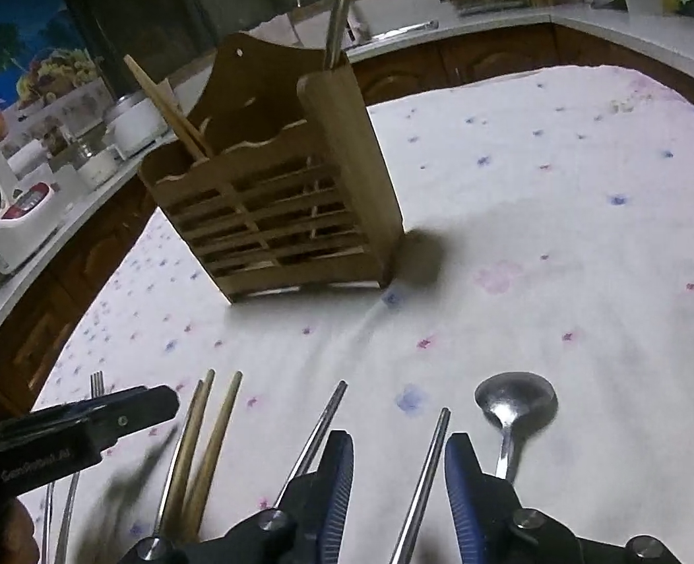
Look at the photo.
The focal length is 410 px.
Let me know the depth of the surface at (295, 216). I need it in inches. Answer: Somewhere near 9.7 inches.
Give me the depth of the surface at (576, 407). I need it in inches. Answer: Roughly 5.7 inches.
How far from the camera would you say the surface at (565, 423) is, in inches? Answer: It's 5.6 inches away.
